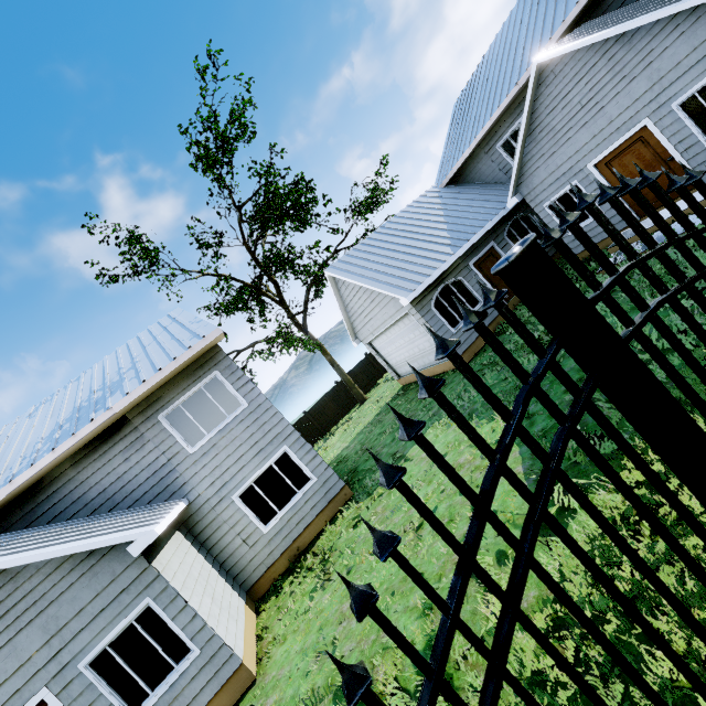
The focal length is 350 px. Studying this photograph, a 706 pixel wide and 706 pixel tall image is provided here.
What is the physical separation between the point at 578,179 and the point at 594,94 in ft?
7.33

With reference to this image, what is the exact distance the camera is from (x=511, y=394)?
332 inches

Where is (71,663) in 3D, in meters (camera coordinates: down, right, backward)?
(5.21, -4.73, -5.92)

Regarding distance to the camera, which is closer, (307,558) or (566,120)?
(307,558)

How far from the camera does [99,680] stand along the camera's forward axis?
19.6ft

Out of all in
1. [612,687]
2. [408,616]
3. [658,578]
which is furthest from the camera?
[408,616]

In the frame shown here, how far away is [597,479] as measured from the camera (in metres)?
4.58

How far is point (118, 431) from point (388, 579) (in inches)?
307

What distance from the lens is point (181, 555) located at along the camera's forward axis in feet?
25.7

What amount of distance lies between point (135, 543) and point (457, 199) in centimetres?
1699

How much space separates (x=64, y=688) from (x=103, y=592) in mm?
1420

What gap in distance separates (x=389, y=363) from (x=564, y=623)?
14.5 meters

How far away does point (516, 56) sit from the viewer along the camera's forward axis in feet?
43.9

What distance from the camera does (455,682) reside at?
4047 millimetres

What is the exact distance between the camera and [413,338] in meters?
14.7

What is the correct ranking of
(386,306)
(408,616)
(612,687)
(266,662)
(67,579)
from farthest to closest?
1. (386,306)
2. (266,662)
3. (67,579)
4. (408,616)
5. (612,687)

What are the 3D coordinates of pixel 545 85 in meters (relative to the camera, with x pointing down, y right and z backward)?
(-7.59, 5.46, -10.02)

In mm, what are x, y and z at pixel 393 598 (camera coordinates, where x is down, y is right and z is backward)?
(3892, 638, -5598)

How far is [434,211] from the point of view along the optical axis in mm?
16250

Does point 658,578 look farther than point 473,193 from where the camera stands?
No

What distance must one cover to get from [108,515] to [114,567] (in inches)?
107

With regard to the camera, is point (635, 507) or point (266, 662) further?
point (266, 662)

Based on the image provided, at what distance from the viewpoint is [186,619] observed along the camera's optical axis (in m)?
6.46
